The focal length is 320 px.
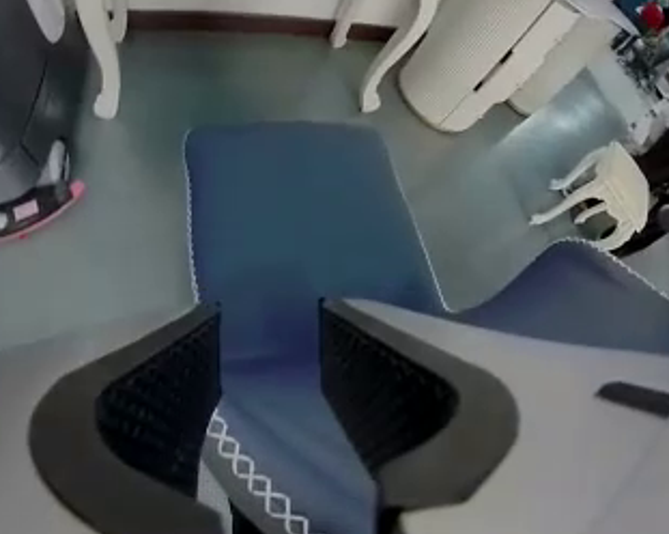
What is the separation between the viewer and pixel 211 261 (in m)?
0.429

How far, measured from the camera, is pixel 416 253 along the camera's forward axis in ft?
1.853

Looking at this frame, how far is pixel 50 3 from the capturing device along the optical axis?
0.400 m

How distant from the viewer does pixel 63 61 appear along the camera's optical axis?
54.3cm

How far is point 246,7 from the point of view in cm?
93.9

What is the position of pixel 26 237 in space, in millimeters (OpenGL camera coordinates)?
(-786, 10, -635)

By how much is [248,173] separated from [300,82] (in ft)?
2.762

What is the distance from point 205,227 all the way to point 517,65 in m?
1.156

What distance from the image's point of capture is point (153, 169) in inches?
31.87

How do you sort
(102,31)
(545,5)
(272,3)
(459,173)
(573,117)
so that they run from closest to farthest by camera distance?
(102,31), (545,5), (272,3), (459,173), (573,117)

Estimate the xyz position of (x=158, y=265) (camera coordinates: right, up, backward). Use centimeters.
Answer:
(-44.4, -1.9, -77.4)

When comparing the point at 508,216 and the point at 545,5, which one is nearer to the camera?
the point at 545,5

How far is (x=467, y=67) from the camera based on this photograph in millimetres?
1008

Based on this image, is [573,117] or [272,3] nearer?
[272,3]

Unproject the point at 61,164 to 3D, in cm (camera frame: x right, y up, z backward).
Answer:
(-70.1, 21.3, -62.9)

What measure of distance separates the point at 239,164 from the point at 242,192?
4.9cm

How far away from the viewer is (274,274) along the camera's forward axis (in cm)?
45.8

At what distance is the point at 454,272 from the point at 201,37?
1.317m

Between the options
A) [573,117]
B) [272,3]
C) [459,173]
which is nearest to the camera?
[272,3]

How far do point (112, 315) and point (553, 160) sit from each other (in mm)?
2109

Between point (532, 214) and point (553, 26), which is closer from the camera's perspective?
point (553, 26)

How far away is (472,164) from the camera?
4.443ft

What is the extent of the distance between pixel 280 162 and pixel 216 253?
18.2 cm
